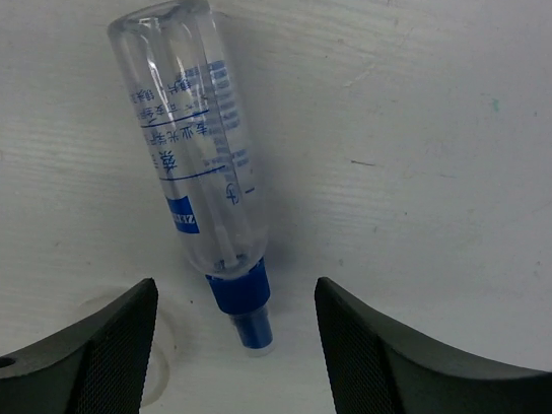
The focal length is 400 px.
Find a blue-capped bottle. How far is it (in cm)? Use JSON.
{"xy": [167, 47], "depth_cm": 11.2}
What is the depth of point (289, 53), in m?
0.138
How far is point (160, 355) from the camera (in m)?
0.191
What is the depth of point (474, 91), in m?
0.145
